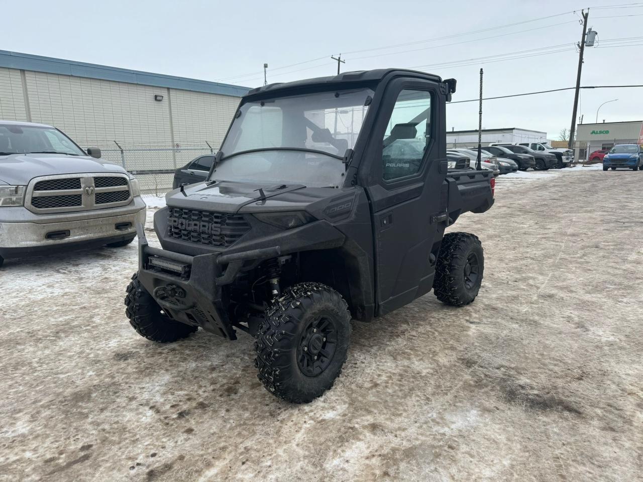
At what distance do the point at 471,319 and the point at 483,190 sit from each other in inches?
54.9

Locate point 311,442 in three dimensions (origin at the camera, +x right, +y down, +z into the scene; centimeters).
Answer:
(-6, 115, 267)

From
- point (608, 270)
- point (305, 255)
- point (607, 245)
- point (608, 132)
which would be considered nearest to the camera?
point (305, 255)

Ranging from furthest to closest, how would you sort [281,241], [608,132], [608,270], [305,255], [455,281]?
[608,132], [608,270], [455,281], [305,255], [281,241]

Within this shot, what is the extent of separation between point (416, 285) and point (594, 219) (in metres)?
8.55

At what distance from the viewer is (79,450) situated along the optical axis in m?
2.61

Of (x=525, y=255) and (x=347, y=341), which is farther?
(x=525, y=255)

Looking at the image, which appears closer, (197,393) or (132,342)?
(197,393)

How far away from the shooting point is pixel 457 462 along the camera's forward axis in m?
2.48

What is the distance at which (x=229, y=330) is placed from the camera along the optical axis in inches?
120

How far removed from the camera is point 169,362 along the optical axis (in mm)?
3684

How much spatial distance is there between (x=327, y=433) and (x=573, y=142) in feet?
143

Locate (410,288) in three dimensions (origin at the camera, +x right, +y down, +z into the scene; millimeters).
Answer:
(741, 399, 3875)

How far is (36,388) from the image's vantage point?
330cm

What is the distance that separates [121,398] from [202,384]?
1.75 ft

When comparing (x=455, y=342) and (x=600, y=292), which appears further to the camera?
(x=600, y=292)

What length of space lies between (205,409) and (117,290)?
10.0 ft

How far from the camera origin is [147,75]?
20.8m

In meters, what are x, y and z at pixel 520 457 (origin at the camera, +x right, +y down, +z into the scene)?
(1.07, 1.17, 2.51)

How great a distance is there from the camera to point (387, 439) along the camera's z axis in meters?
2.67

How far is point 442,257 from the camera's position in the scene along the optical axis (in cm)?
458

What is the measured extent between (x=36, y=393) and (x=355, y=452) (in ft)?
7.43

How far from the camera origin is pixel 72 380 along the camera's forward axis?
3.41 meters
